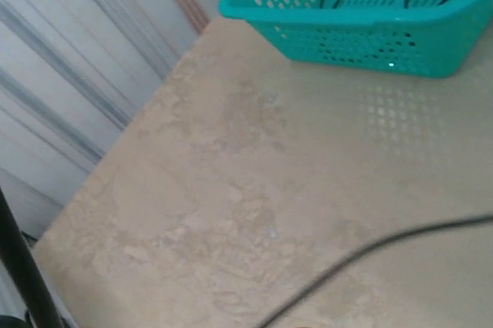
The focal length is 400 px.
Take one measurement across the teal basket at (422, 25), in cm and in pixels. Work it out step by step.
Real size ≈ 20.7 cm
Edge pixels: (248, 21), (488, 21)
Size in pixels = 488 - 248 = 240 px
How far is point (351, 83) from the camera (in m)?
0.418
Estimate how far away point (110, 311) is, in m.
0.452
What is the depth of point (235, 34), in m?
0.580
